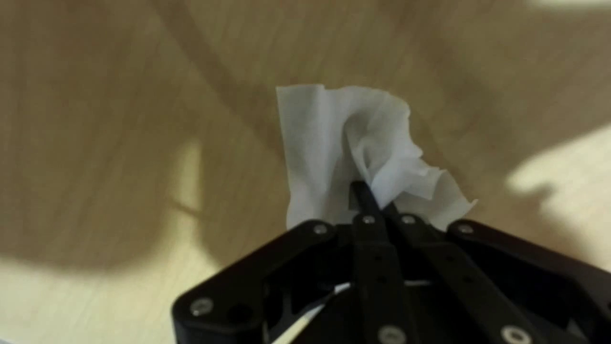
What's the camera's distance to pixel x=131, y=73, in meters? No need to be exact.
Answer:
around 0.16 meters
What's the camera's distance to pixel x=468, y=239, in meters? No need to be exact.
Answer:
around 0.12 meters
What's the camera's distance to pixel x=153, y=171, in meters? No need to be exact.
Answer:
around 0.19 meters
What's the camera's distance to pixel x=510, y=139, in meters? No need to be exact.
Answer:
around 0.16 meters
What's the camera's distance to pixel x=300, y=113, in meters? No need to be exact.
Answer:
around 0.16 meters
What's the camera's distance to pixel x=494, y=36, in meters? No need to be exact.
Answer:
around 0.13 meters
